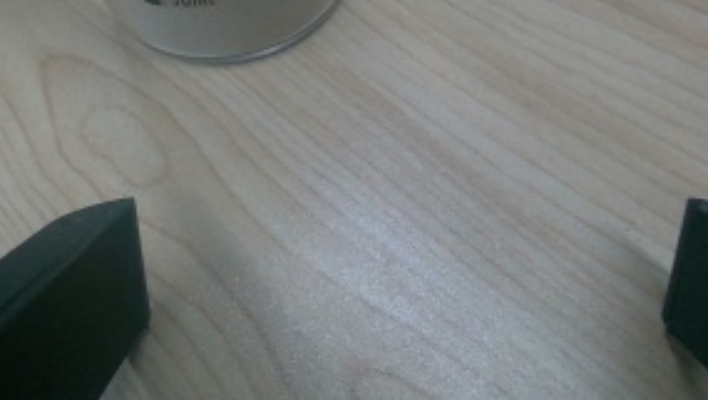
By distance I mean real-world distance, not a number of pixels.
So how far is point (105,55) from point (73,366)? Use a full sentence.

The Euclidean distance from point (105,55) to point (73,366) measures 8 cm.

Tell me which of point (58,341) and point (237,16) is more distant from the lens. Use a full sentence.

Comparing point (58,341) with point (237,16), the object at greater depth is point (237,16).

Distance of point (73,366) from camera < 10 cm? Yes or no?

Yes.

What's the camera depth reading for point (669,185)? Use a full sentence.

The distance between the lens and point (669,185) is 10 cm.

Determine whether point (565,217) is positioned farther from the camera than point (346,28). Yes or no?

No.

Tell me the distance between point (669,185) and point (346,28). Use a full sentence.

In the real scene, point (669,185) and point (346,28) are separated by 7 cm, point to point.

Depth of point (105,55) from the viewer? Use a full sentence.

Measured from the camera, point (105,55) is 12 cm away.

